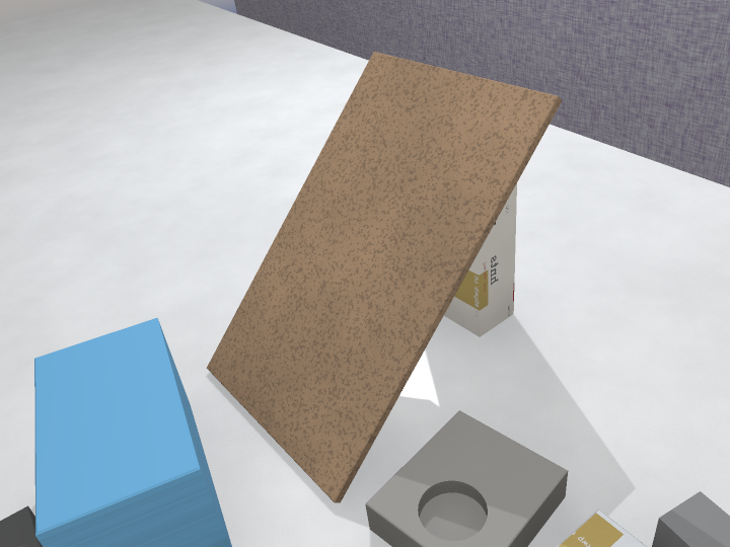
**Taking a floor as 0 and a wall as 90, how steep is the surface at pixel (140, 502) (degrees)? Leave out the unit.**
90

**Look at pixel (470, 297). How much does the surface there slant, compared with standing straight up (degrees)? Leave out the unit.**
0

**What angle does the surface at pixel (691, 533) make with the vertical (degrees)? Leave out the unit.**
90

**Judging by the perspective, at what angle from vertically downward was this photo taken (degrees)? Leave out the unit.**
55

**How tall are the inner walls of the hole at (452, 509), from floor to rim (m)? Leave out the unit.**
0.008

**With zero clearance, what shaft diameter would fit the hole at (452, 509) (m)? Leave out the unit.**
0.029

